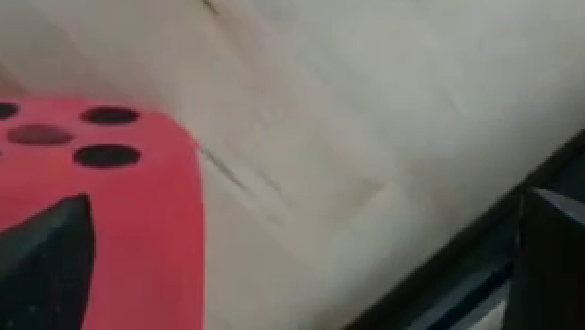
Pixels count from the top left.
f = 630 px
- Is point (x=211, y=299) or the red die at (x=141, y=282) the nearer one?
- The red die at (x=141, y=282)
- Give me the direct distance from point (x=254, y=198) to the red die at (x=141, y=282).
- About 8.8 cm
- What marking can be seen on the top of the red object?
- Dark round spots
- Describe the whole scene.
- A red object with rounded corners and dark spots on top sits at the left, partly cut off by the frame. Behind it is a pale beige surface with a few darker streaks, and a black edge runs diagonally across the lower right. Two dark gripper fingertips poke in from the lower left and lower right.
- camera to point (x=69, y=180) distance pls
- About 13.8 cm
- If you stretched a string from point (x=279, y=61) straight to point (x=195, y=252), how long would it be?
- About 8.2 cm
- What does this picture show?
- A close-up from a gripper's camera shows a red object with dark round spots on a pale, wood-like surface, with dark gripper fingers at the lower edges.
